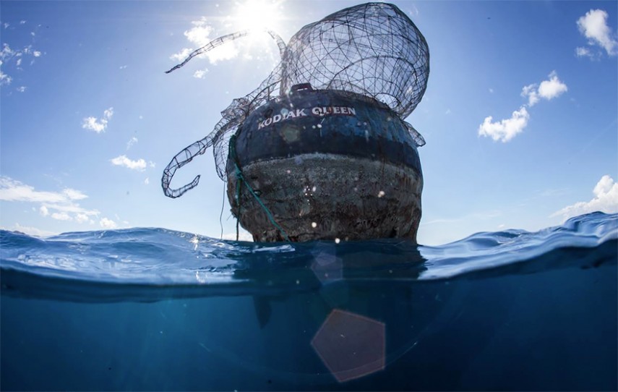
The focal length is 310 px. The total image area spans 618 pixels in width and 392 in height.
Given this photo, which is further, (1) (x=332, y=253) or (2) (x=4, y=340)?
(2) (x=4, y=340)

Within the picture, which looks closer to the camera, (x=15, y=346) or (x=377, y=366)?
(x=377, y=366)

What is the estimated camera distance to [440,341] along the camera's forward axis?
710 centimetres

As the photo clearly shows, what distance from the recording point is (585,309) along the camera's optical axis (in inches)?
328

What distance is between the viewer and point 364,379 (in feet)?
18.1

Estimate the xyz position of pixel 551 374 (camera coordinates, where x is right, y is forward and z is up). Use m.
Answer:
(5.08, 6.44, -3.74)

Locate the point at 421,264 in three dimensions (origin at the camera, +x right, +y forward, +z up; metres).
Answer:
(2.39, 6.55, -1.46)

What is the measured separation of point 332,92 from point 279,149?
67.4 inches

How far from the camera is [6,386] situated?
6.32 metres

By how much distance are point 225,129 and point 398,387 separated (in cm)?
677

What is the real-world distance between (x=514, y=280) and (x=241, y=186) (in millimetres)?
6921

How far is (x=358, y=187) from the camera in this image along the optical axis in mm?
5570

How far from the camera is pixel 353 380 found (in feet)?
17.9

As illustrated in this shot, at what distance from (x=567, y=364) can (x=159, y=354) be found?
11164 millimetres

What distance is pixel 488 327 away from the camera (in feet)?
26.9

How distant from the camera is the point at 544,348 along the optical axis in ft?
22.5

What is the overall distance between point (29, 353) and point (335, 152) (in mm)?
8854

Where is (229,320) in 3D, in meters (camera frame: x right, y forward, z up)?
(-2.68, 10.32, -4.20)

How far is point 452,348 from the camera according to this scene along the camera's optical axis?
6.96 meters

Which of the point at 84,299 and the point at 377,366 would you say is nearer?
the point at 377,366

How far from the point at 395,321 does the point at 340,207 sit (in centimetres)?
450
